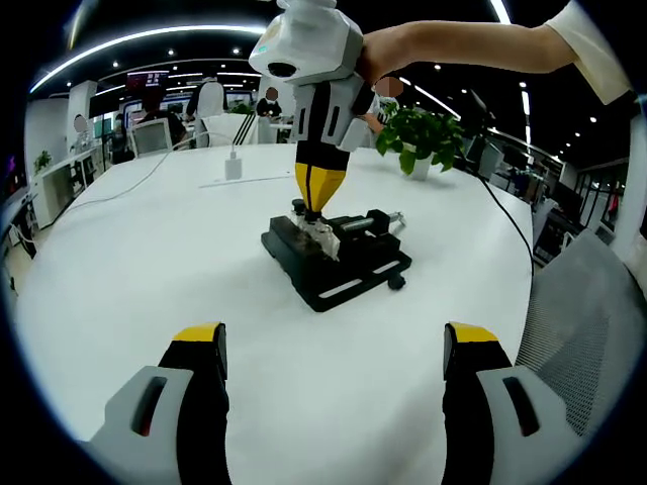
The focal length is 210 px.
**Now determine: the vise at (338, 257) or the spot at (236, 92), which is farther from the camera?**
spot at (236, 92)

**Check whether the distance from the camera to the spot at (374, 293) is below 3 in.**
no

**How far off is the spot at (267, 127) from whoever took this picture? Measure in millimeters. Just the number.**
1087

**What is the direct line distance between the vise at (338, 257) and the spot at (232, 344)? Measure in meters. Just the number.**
0.13

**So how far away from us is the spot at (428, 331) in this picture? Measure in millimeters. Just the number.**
173

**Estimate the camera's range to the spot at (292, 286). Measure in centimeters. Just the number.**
21

